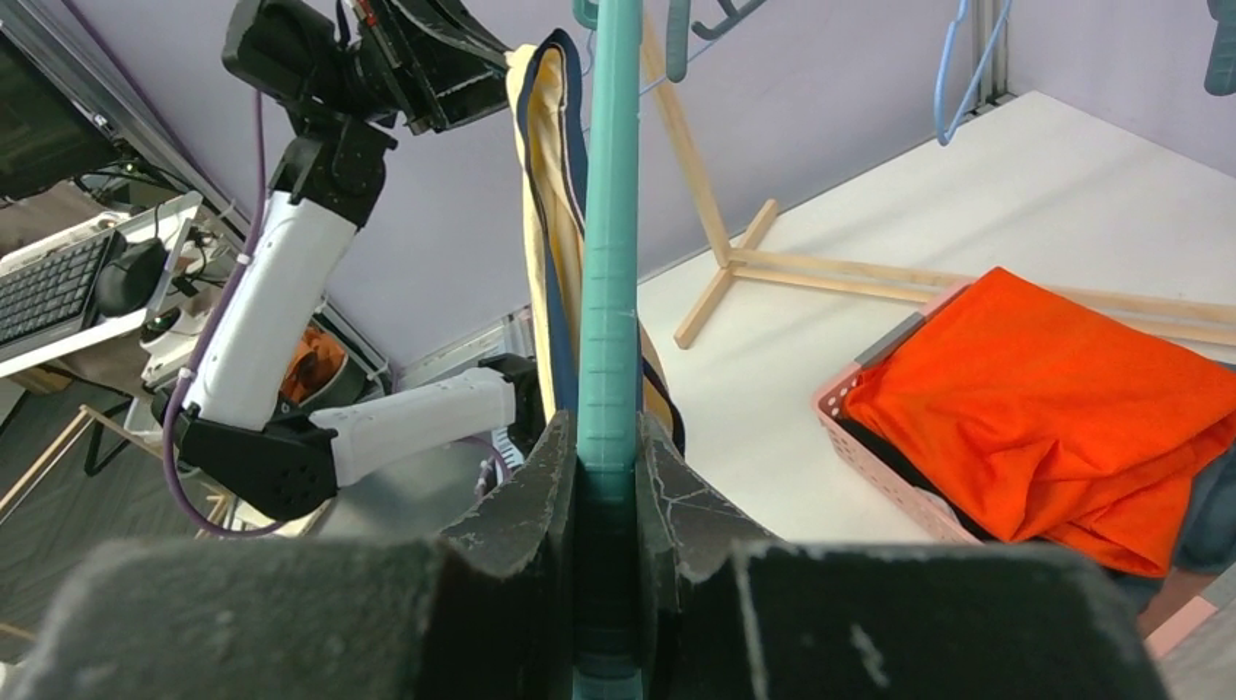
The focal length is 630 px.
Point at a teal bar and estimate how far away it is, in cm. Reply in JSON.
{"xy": [607, 589], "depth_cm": 10.4}
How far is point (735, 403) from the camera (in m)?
0.723
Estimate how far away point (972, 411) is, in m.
0.496
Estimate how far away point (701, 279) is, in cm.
88.8
